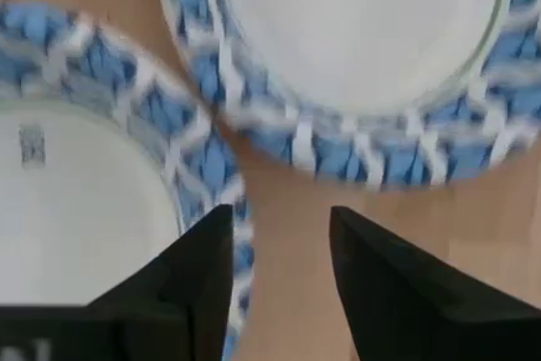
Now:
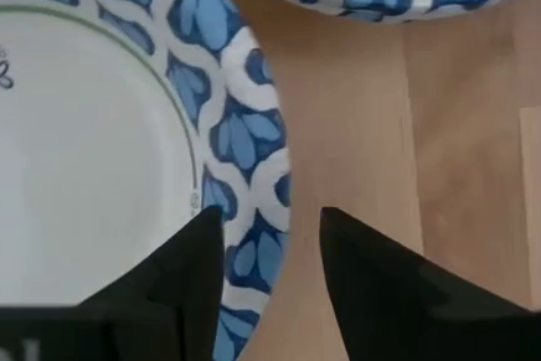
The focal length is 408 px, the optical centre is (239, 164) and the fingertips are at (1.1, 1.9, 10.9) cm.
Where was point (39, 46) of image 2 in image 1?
[72, 135]
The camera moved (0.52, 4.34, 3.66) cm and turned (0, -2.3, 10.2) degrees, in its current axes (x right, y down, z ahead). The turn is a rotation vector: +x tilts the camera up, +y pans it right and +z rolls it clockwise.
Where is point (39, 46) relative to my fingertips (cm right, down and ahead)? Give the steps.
In image 1: (72, 135)
Lens distortion: small
Without the rotation = (72, 135) rotated by (0, 2.3, -10.2) degrees = (88, 164)
Parallax in y = 164 - 46 = 118 px
Pixels from centre = 164 - 164 = 0 px
Depth = (focal length × move down - pixels from centre × move ahead) / parallax = (408 × 4.34 - 0 × 3.66) / 118 = (1770.72 - 0) / 118 = 1770.72 / 118 = 15.0 cm
Right of the camera ≈ -7.5 cm
Down from the camera ≈ -4.4 cm
Offset = (right, down, depth) - fingertips = (-7.5, -4.4, 15.0) - (1.1, 1.9, 10.9) = (-8.6, -6.3, 4.1) cm
Would closing now pinch that exact spot? no
